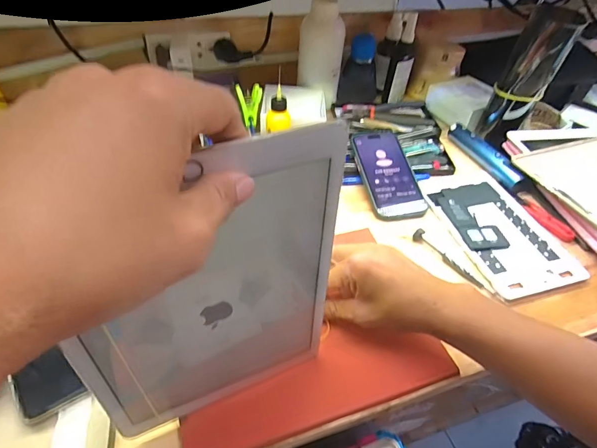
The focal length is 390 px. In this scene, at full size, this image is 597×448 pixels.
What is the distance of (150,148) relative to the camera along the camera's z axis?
119 mm

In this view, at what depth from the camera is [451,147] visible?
0.62m

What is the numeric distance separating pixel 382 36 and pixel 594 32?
44.4 centimetres

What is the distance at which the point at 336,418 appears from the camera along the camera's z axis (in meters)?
0.34

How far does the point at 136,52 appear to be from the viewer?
59.9 cm

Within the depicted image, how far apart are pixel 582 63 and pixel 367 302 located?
67.4 centimetres

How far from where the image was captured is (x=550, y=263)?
0.47m

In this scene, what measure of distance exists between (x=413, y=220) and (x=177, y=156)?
43.2 centimetres

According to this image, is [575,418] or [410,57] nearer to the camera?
[575,418]

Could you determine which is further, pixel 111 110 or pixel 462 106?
pixel 462 106

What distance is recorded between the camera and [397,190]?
1.713 ft

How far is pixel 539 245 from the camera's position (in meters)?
0.48

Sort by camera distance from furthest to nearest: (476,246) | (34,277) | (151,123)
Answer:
(476,246) > (151,123) > (34,277)

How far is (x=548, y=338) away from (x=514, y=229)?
0.751 ft

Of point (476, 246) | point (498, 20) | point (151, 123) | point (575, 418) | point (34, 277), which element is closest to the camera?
point (34, 277)

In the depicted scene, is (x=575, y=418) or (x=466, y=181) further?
(x=466, y=181)

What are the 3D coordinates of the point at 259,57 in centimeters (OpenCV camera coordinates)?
(-6.5, -27.9, 65.7)

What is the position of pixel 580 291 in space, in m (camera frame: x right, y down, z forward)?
(0.317, 0.076, 0.433)

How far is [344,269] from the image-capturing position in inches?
13.41

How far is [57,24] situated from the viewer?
551mm

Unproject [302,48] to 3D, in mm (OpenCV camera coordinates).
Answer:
(7, -280, 626)

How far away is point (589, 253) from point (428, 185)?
0.21 meters

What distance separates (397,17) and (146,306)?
23.60 inches
